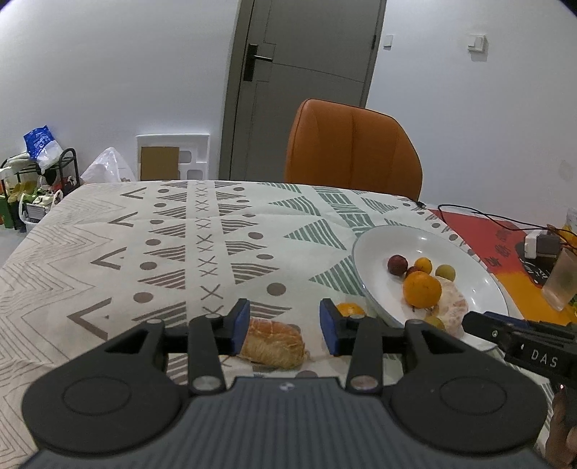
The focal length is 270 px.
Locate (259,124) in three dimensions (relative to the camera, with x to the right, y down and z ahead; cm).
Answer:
(-16.5, -71.2, 153.3)

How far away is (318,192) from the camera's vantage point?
0.488 m

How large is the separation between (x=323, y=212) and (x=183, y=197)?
8.63 inches

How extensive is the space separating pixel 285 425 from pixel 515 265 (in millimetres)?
616

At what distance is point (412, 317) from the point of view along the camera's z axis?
0.253 metres

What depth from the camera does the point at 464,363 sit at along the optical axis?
5.9 cm

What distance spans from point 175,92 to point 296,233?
1.446 m

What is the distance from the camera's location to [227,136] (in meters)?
1.530

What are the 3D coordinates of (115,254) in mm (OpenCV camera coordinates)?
(-193, 15, 259)

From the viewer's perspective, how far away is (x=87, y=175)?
120.2cm

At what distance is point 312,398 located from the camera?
5.4cm

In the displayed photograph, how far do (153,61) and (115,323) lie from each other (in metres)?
1.602

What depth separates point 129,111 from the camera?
1280 millimetres

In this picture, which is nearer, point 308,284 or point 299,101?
point 308,284

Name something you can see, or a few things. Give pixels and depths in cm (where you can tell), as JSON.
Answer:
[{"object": "plate", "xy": [375, 253], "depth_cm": 30.9}, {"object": "glass", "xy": [562, 281]}, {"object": "patterned cloth", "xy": [144, 253], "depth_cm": 27.0}, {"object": "charger", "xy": [539, 245]}, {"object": "orange chair", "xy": [351, 148], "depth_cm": 76.7}, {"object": "bread roll", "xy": [274, 340], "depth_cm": 19.8}]

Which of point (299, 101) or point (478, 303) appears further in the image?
point (299, 101)

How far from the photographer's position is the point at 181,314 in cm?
21.3

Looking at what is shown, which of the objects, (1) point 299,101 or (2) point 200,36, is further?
(1) point 299,101
